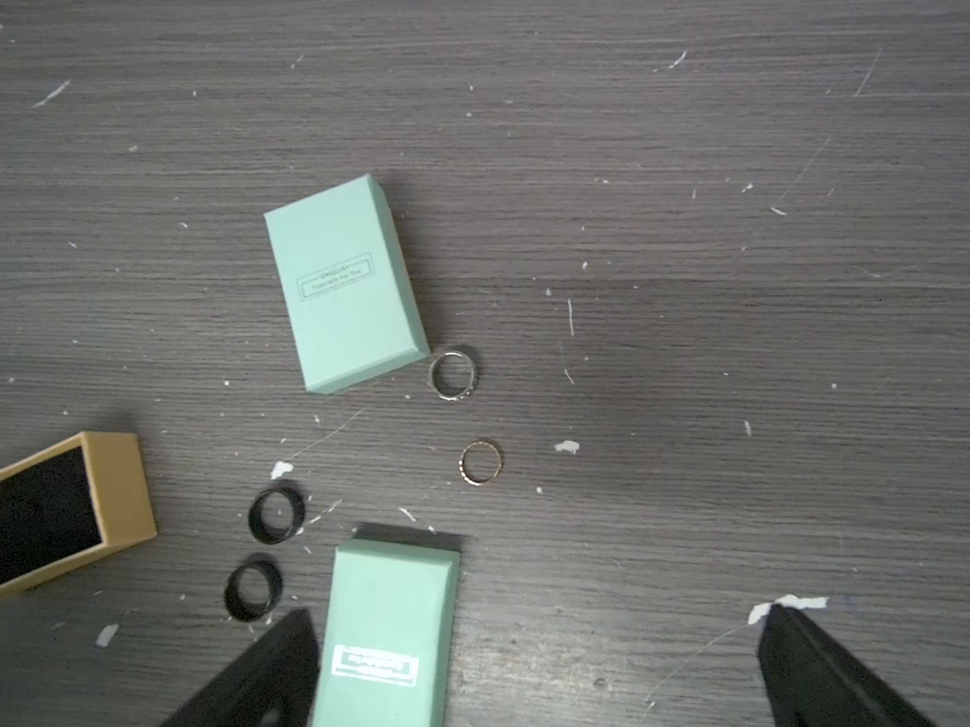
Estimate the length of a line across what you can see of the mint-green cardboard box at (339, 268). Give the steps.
Actual size ≈ 8.2 cm
Edge pixels: (318, 193), (370, 378)
Size in pixels = √((370 − 318)² + (378 − 193)²) = 192 px
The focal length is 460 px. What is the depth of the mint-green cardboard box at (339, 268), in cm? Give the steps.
Depth = focal length × actual size / size in pixels = 460 × 8.2 / 192 = 19.6 cm
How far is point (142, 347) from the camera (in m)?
0.238
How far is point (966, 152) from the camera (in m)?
0.214
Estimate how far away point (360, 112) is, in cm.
24.5
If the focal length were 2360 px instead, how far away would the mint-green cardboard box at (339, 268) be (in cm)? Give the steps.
Depth = focal length × actual size / size in pixels = 2360 × 8.2 / 192 = 100.8 cm
